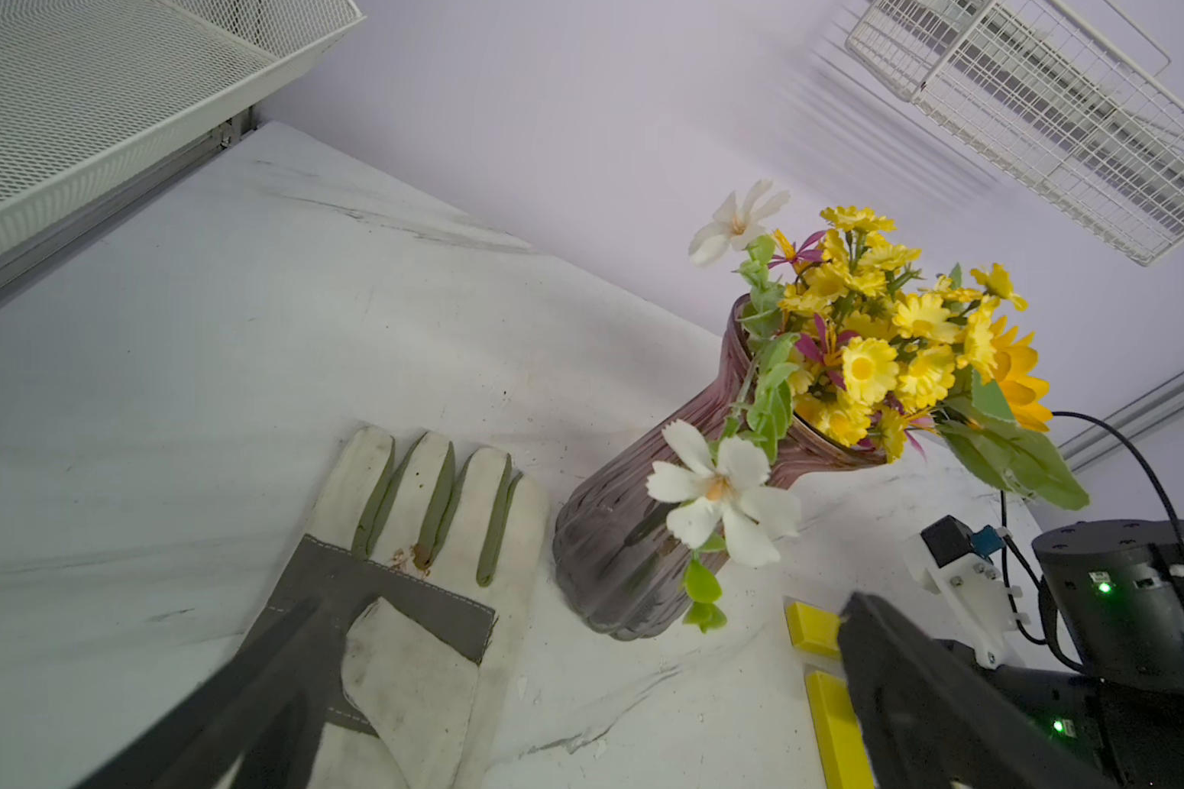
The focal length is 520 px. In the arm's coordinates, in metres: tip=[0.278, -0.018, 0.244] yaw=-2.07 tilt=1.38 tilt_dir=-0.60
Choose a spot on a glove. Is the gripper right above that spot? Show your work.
Glove: pixel (432, 597)
Going straight down, the gripper lands: below the image
Error right in the image ≈ 0.007 m
Error up in the image ≈ 0.103 m
Image right, in the arm's axes = (cos(yaw), sin(yaw)) = (cos(-2.07), sin(-2.07)) = (-0.479, -0.878)
Image up, in the arm's axes = (-sin(yaw), cos(yaw)) = (0.878, -0.479)
Move = error right × image right + error up × image up = 0.007 × (-0.479, -0.878) + 0.103 × (0.878, -0.479) = (0.087, -0.055) m
New position = tip + move = (0.278, -0.018) + (0.087, -0.055) = (0.365, -0.073) m
Distance to move = √(0.087² + (-0.055)²) = 0.103 m
Lined up (within 0.02 m)? 0.103 ≥ 0.02, so no
